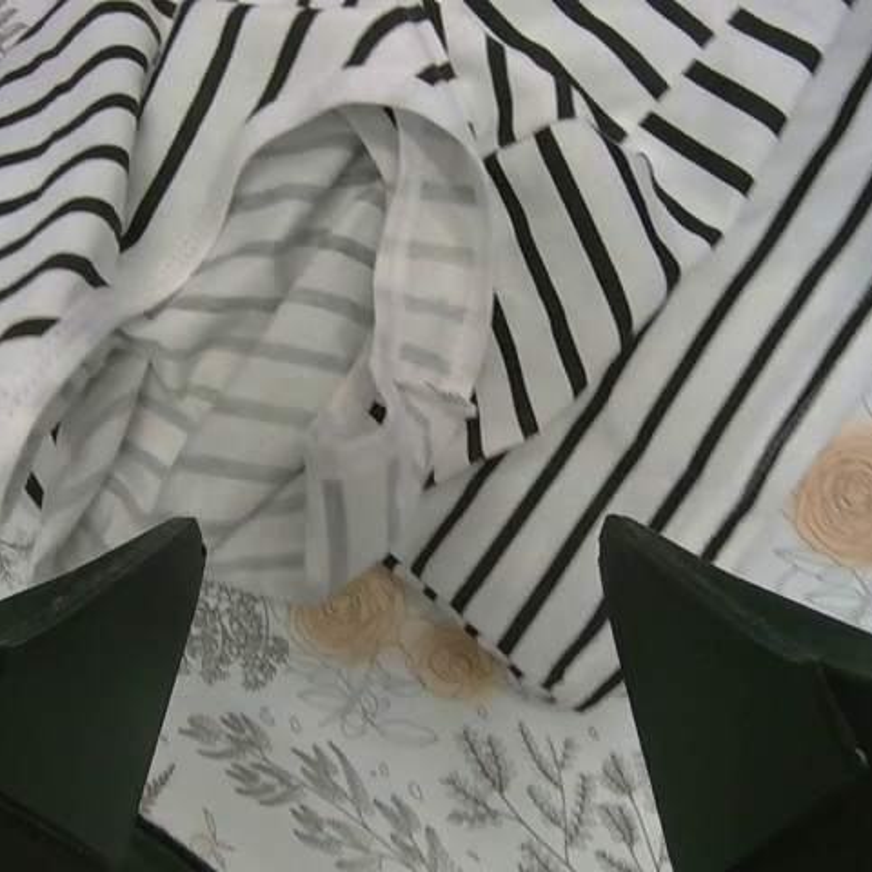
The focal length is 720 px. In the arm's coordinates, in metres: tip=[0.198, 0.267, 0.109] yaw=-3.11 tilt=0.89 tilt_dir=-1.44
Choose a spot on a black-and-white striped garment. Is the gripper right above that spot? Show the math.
Black-and-white striped garment: pixel (698, 431)
Going straight down, the gripper lands at: (433, 505)
Gap right in the picture ~ 0.085 m
Gap up in the picture ~ 0.024 m
Picture right, in the arm's axes = (cos(yaw), sin(yaw)) = (cos(-3.11), sin(-3.11)) = (-1.000, -0.032)
Picture up, in the arm's axes = (-sin(yaw), cos(yaw)) = (0.032, -1.000)
Move = gap right * picture right + gap up * picture up = 0.085 * (-1.000, -0.032) + 0.024 * (0.032, -1.000) = (-0.084, -0.027) m
Target = tip + move = (0.198, 0.267) + (-0.084, -0.027) = (0.114, 0.240) m
Distance to move = sqrt((-0.084)**2 + (-0.027)**2) = 0.088 m
Lined up (within 0.02 m)? 0.088 >= 0.02, so no
